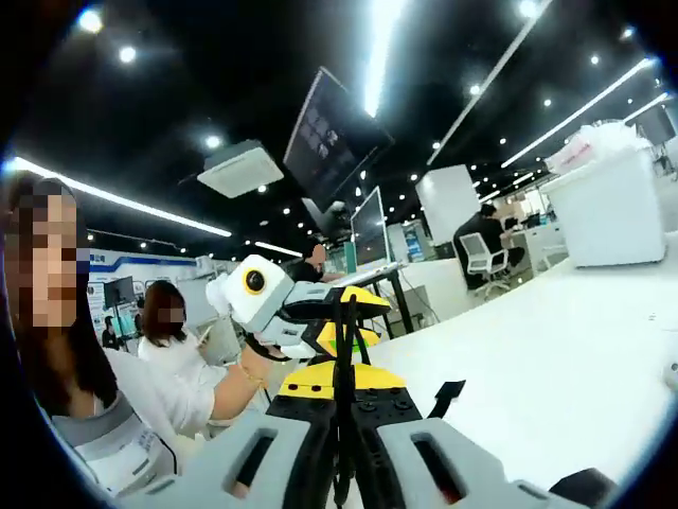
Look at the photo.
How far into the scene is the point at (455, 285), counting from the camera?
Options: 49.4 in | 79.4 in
79.4 in
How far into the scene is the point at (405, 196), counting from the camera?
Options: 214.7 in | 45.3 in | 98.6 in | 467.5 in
214.7 in
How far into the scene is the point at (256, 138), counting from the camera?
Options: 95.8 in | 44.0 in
95.8 in
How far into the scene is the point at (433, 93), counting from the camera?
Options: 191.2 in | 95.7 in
95.7 in
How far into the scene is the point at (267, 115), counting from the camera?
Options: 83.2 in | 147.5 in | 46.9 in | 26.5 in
83.2 in
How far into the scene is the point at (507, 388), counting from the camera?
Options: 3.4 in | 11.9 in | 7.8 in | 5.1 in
7.8 in
